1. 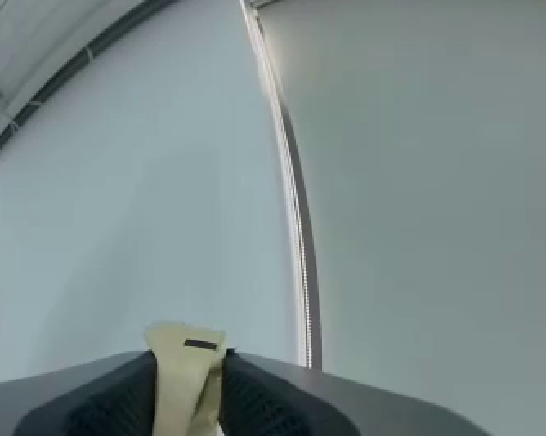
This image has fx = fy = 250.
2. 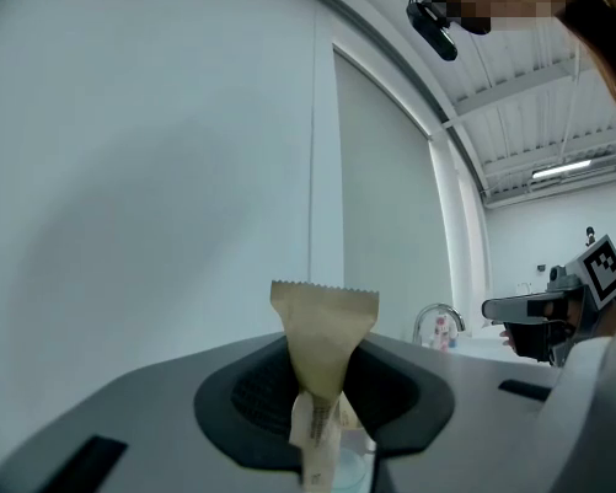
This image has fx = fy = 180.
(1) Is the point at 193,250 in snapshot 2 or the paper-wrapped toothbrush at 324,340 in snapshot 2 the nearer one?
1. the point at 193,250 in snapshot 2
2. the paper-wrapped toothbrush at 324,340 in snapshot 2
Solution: 2.
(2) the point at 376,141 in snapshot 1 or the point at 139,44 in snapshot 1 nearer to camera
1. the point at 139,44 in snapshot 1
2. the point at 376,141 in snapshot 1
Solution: 2.
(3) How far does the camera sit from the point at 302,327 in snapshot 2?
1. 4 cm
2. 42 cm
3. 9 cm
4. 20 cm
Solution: 3.
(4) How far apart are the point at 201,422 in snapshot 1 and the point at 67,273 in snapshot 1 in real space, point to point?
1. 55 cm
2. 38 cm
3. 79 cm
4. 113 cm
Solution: 1.
